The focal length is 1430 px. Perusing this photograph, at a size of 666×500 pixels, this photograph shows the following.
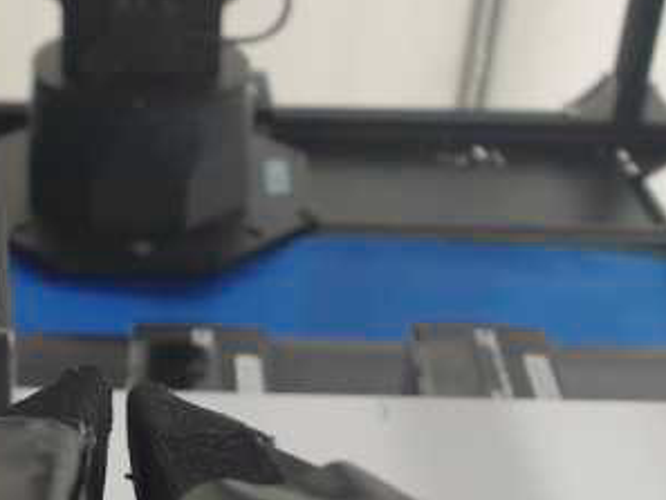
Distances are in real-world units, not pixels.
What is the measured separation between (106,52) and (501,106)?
0.590 meters

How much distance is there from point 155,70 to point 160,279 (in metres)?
0.087

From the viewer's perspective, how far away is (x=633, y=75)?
794 millimetres

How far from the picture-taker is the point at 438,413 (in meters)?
0.381

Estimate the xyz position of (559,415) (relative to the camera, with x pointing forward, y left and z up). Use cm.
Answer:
(38.6, -6.0, -4.4)

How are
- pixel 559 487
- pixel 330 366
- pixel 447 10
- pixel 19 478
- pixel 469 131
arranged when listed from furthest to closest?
pixel 447 10 > pixel 469 131 > pixel 330 366 > pixel 559 487 > pixel 19 478

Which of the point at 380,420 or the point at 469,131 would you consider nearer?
the point at 380,420

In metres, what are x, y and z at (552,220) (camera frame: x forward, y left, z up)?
(0.713, -0.106, 0.014)

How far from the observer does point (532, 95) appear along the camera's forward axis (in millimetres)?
1140

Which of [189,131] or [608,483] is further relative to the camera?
[189,131]

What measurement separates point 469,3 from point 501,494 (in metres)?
0.789

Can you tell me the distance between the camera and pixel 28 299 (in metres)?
0.579

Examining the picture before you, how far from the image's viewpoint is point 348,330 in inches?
23.29

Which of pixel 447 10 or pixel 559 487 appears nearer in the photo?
pixel 559 487

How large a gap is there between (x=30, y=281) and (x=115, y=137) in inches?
2.76

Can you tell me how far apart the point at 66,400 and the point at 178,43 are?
0.491 m

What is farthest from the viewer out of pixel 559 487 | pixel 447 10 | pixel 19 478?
pixel 447 10

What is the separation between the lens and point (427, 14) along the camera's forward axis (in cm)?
110.2

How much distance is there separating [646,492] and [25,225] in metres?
0.340

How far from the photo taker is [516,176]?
761 mm

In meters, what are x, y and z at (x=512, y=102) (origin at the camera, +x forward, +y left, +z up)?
(1.135, -0.137, 0.113)

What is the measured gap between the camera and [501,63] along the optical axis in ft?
3.693

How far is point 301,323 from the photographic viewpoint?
59.0 centimetres
